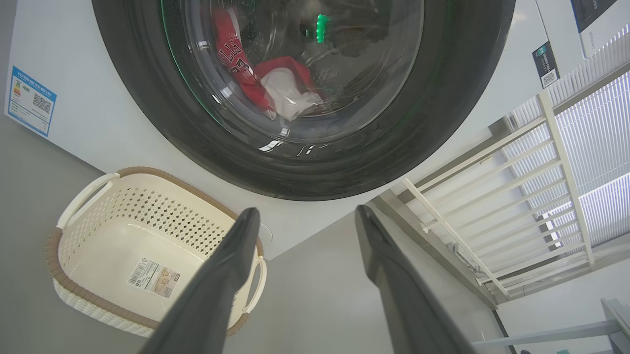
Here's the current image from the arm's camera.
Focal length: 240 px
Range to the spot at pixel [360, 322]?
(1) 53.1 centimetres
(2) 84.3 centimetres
(2)
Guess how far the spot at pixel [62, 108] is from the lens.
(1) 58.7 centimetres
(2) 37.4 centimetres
(2)
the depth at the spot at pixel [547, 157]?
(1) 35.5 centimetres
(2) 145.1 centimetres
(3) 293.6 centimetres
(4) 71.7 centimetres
(2)
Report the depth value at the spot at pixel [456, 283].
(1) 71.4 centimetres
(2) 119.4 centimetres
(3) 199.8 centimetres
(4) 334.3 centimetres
(3)
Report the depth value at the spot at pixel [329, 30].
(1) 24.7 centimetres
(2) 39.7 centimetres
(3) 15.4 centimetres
(2)
